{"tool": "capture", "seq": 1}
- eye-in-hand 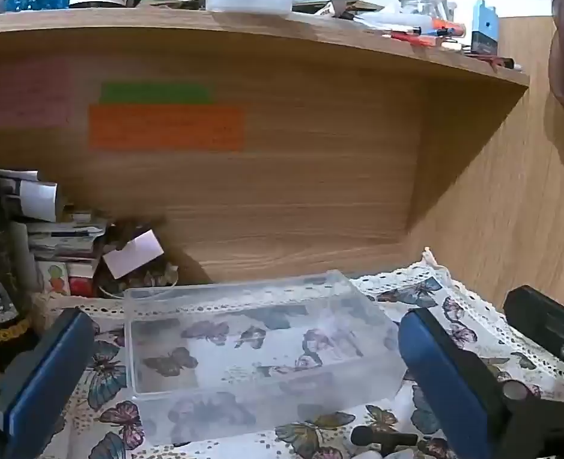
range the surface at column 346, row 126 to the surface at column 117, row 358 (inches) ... 18
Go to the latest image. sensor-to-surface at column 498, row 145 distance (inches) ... 17
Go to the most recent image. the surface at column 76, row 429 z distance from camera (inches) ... 10
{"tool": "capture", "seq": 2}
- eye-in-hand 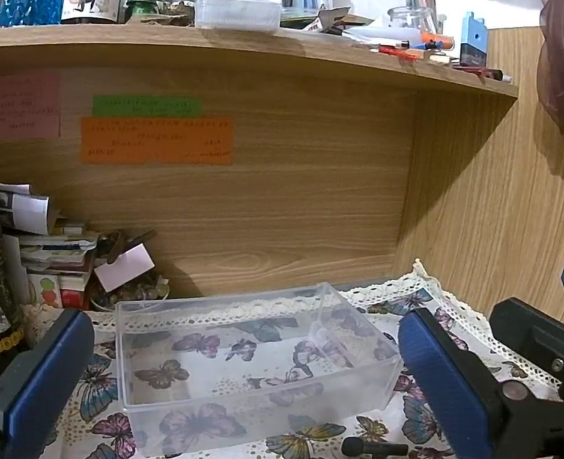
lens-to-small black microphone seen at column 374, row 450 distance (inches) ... 11
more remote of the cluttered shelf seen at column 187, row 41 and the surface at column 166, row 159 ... surface at column 166, row 159
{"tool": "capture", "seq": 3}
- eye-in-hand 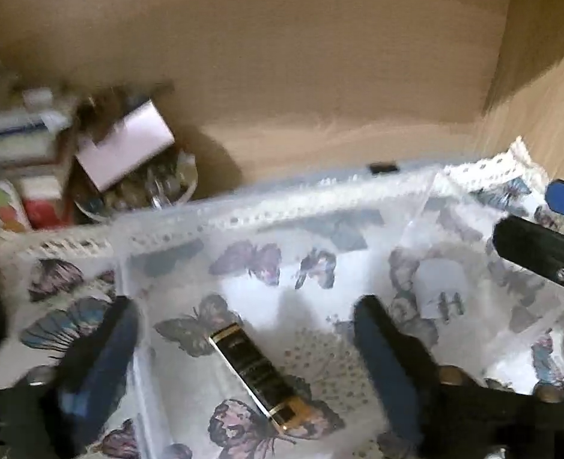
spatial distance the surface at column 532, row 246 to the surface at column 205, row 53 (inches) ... 11
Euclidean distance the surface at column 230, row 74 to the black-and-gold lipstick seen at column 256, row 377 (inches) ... 10
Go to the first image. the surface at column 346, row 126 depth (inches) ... 21
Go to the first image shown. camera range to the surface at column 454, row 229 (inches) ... 21
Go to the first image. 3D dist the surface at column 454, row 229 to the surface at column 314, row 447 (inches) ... 16
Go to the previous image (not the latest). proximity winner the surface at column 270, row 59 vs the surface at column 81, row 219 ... surface at column 270, row 59
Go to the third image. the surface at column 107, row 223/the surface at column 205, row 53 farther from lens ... surface at column 205, row 53
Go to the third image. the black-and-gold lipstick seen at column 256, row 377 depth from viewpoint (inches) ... 8
